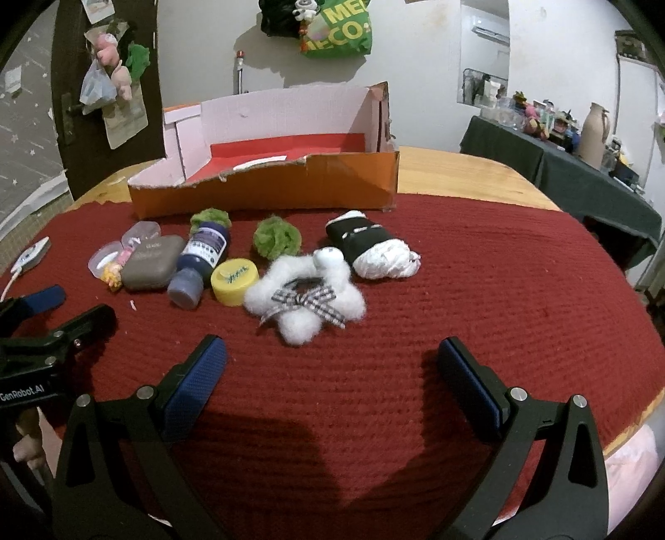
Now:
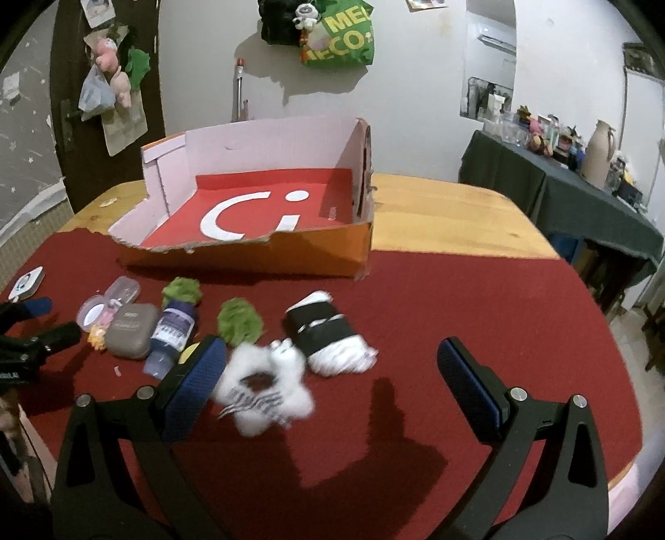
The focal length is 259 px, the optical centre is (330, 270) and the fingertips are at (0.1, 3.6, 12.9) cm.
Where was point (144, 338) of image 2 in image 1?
[168, 265]
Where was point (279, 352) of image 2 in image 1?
[326, 251]
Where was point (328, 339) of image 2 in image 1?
[372, 242]
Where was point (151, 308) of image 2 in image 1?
[176, 238]
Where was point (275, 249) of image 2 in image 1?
[310, 173]
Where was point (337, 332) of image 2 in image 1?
[380, 236]
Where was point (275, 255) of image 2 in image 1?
[308, 183]
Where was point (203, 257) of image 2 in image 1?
[231, 194]
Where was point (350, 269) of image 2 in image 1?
[378, 201]
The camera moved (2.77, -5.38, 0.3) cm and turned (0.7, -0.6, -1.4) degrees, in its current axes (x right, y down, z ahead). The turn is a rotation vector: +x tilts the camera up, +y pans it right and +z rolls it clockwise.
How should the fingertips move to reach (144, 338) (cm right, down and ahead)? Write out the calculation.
Match in image 1: (168, 265)
Lens distortion: too large to triangulate
Depth by eye ≈ 14.5 cm
Right of the camera ≈ -13.3 cm
Down from the camera ≈ 4.8 cm
From the fingertips = (right, down, depth) - fingertips = (-13.3, 4.8, 14.5) - (0.1, 3.6, 12.9) = (-13.4, 1.2, 1.6) cm
Is that point where the fingertips would close? no
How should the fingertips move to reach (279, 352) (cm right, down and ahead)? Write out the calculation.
Match in image 1: (326, 251)
Lens distortion: small
With the camera's turn undone = (326, 251) rotated by (-0.7, 0.6, 1.4) degrees = (329, 254)
Shift in y = 254 - 352 = -98 px
Pixels from centre = 254 - 270 = -16 px
Depth = (focal length · move down - pixels from centre · move ahead) / shift = (259 · (-5.38) - (-16) · 0.3) / (-98) = (-1393.42 - (-4.8)) / (-98) = -1388.62 / (-98) = 14.2 cm
Right of the camera ≈ -3.0 cm
Down from the camera ≈ 4.7 cm
From the fingertips = (right, down, depth) - fingertips = (-3.0, 4.7, 14.2) - (0.1, 3.6, 12.9) = (-3.1, 1.1, 1.3) cm
Is that point where the fingertips would close? maybe
